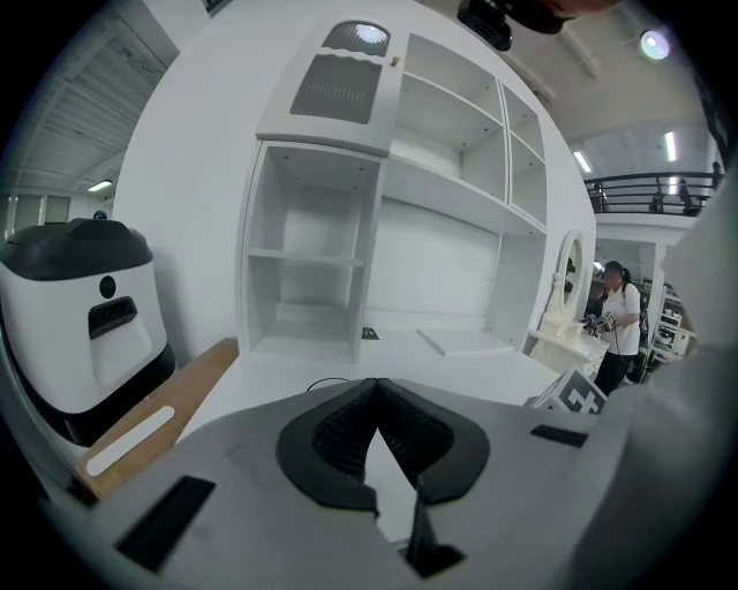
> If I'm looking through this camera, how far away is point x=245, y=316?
332 millimetres
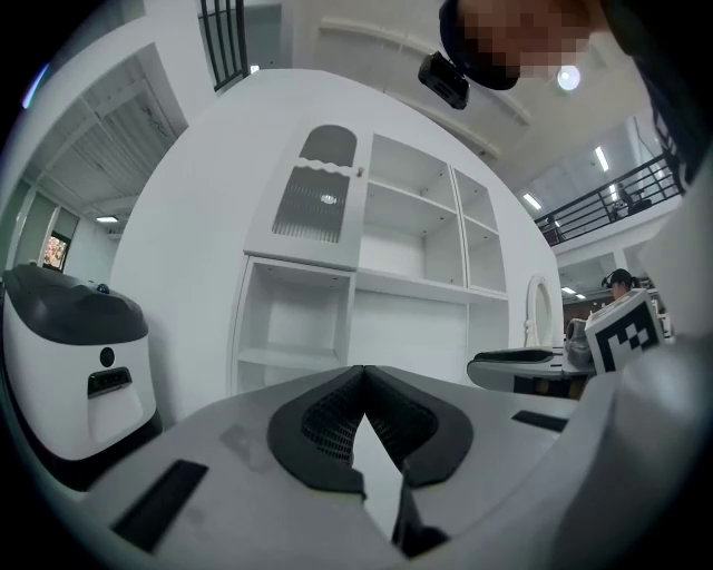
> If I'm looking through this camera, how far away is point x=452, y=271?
589 millimetres
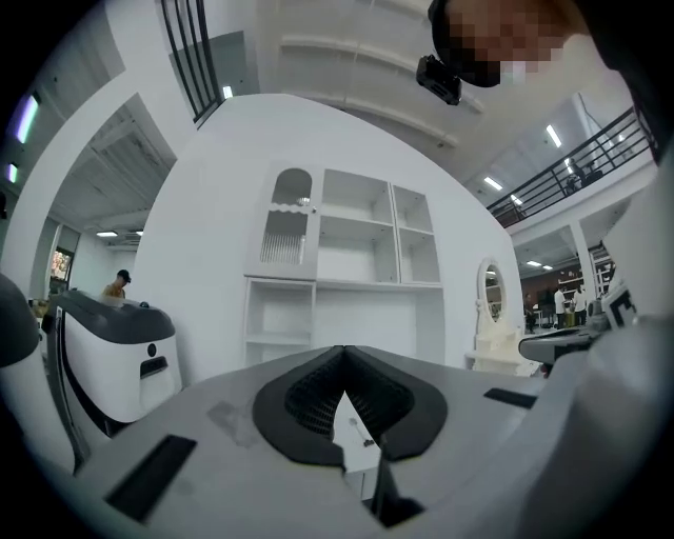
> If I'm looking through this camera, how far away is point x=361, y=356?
94 millimetres
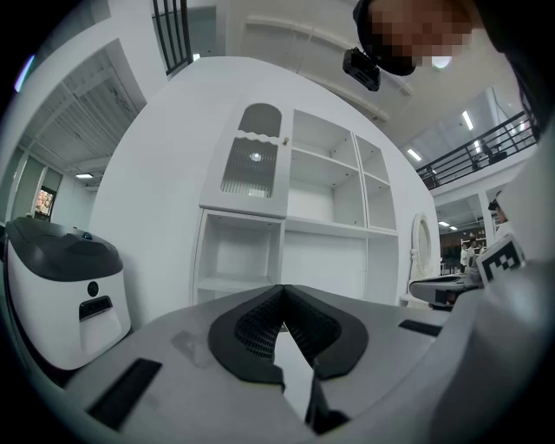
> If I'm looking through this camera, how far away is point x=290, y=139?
508 millimetres
